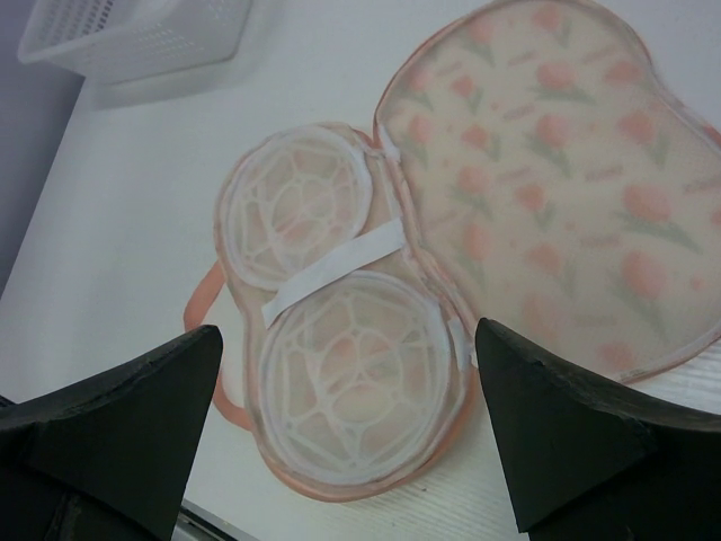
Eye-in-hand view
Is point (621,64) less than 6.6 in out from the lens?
no
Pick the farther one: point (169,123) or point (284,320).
point (169,123)
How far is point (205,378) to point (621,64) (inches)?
12.9
